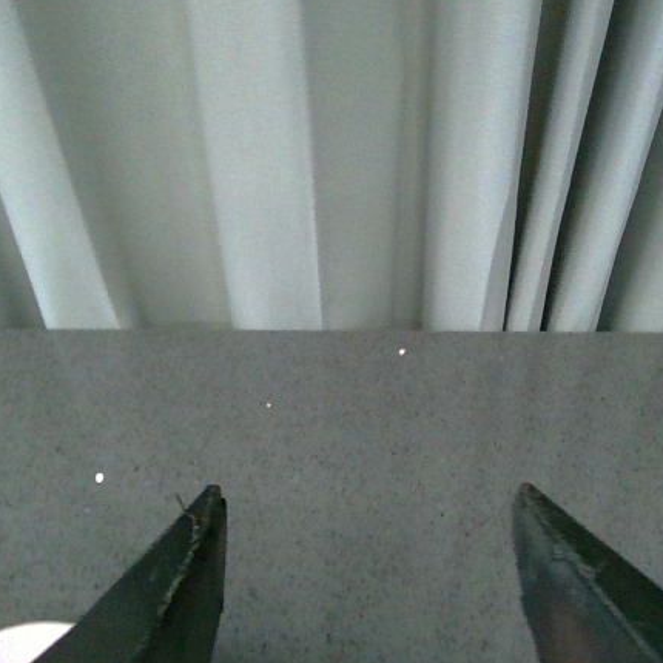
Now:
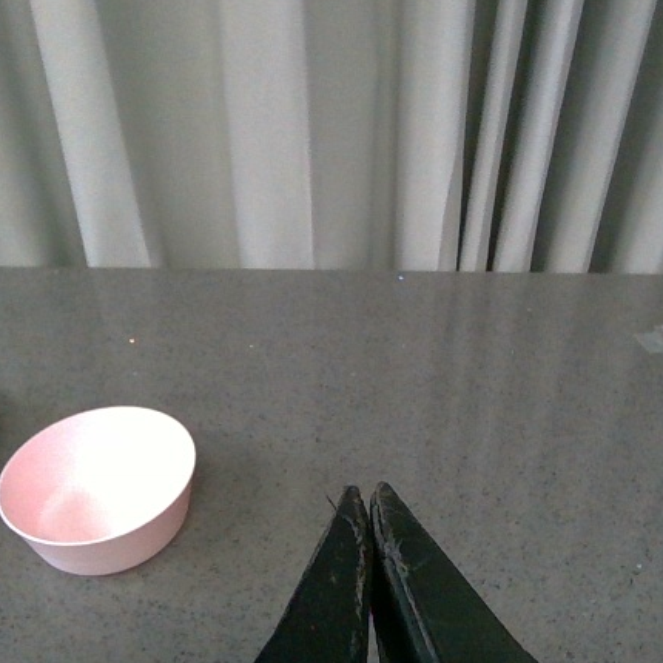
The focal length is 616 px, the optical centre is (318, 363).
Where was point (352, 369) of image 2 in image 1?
[377, 500]
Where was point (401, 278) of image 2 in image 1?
[433, 341]
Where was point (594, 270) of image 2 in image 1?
out of view
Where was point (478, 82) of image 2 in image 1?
[542, 98]
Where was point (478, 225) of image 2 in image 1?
[534, 278]
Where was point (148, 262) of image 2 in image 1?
[117, 324]
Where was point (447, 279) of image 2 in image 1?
[493, 342]
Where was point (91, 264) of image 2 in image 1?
[49, 326]
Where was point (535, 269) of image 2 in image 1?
[605, 329]
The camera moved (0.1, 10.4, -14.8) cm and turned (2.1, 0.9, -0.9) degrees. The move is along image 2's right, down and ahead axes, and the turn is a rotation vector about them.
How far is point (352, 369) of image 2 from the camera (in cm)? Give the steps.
Same point in image 1: (377, 500)
Lens distortion: small
Corrected for the turn = (377, 500) rotated by (-2.1, -0.9, 0.9) degrees = (365, 525)
Disparity in y = 525 - 369 = 156 px
Pixels from centre = 525 - 363 = 162 px
Depth = (focal length * move down - pixels from centre * move ahead) / disparity = (616 * 10.4 - 162 * (-14.8)) / 156 = (6406.4 - (-2397.6)) / 156 = 8804 / 156 = 56.4 cm
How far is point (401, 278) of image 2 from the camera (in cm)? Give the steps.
Same point in image 1: (433, 341)
Lens distortion: small
Corrected for the turn = (433, 341) rotated by (-2.1, -0.9, 0.9) degrees = (423, 365)
Disparity in y = 365 - 278 = 87 px
Pixels from centre = 365 - 363 = 2 px
Depth = (focal length * move down - pixels from centre * move ahead) / disparity = (616 * 10.4 - 2 * (-14.8)) / 87 = (6406.4 - (-29.6)) / 87 = 6436 / 87 = 74.0 cm
